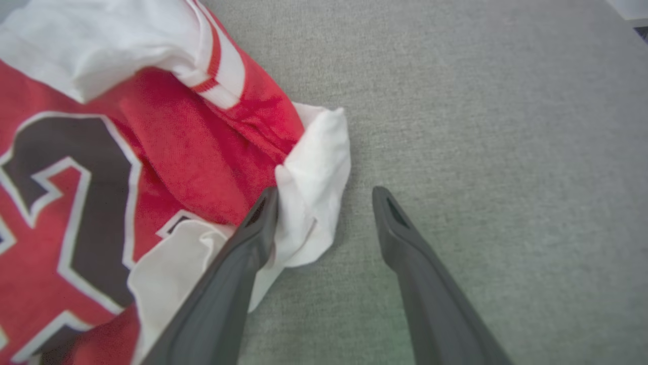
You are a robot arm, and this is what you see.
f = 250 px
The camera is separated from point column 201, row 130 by 10.8 centimeters.
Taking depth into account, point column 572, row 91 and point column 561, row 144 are 3.9 centimeters apart.
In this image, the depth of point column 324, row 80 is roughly 14.7 centimeters.
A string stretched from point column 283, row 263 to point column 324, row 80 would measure 10.5 centimeters.
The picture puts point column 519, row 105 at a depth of 12.9 centimeters.
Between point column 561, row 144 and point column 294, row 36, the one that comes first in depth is point column 561, row 144.
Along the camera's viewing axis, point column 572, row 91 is 13.0 centimeters out.
